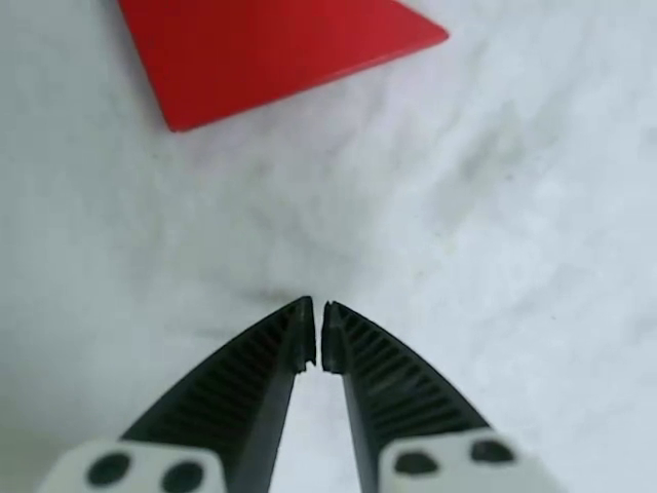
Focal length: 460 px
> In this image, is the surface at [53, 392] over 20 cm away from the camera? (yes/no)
no
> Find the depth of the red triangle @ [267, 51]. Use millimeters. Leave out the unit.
103
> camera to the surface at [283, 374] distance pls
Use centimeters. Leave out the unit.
10.3
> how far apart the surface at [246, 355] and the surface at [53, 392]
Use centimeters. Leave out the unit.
6.7
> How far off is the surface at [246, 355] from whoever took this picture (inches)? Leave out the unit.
4.0
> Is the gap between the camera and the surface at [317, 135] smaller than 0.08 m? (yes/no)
no
